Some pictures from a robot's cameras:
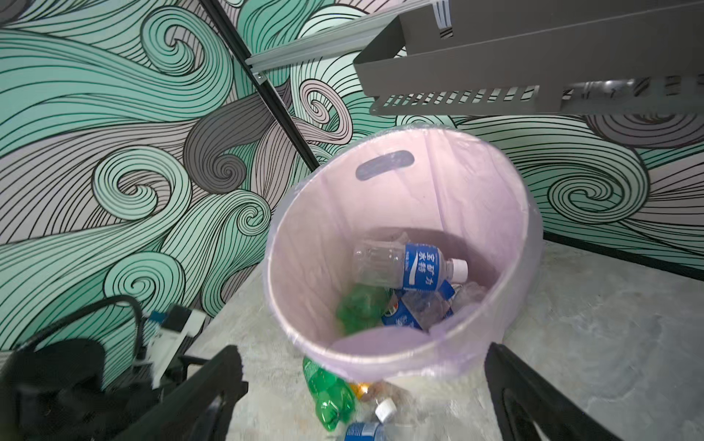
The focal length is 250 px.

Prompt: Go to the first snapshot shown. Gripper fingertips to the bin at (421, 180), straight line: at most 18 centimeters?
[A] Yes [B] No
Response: [B]

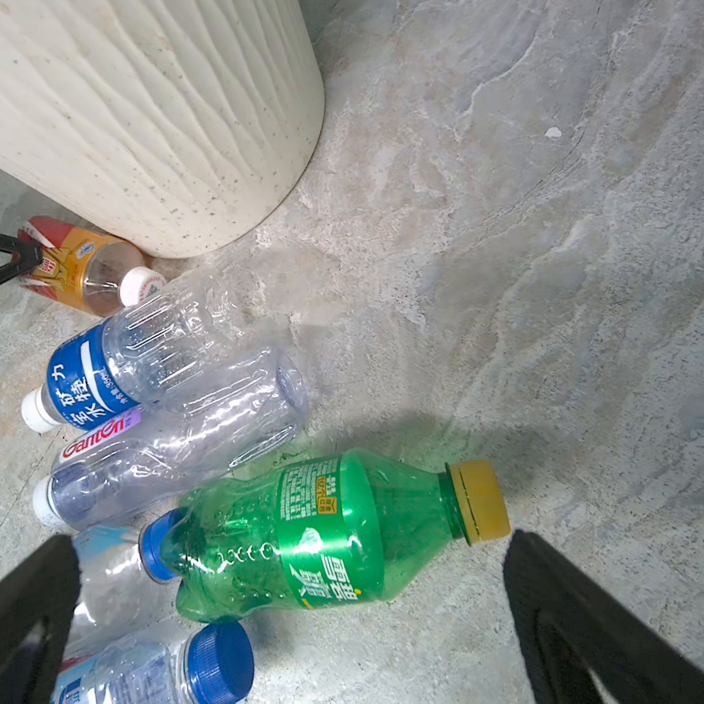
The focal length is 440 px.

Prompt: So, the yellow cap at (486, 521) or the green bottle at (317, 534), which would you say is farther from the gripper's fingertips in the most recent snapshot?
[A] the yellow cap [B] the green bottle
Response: [A]

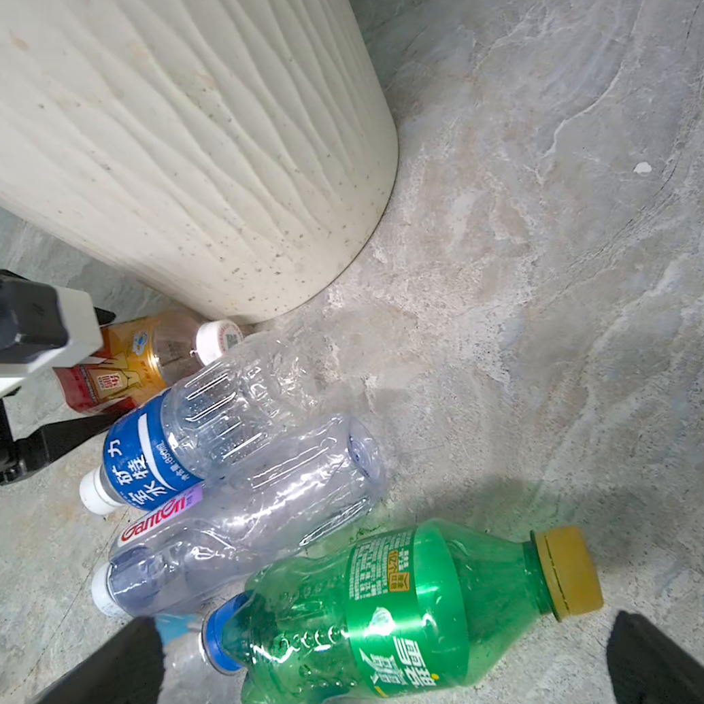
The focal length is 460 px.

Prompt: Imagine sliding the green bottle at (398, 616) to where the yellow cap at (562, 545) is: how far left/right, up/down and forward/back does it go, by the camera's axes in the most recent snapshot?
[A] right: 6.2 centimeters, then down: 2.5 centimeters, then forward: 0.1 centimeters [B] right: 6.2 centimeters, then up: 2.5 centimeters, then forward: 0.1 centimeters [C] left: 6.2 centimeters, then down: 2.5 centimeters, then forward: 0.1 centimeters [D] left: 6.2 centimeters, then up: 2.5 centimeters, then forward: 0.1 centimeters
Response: [B]

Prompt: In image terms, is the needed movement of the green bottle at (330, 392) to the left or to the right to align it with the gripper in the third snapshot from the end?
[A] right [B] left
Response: [A]

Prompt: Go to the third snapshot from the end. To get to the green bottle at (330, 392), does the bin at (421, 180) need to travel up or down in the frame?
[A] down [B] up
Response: [A]

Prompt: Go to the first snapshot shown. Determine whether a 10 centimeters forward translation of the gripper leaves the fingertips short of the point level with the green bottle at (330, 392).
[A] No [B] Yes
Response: [B]

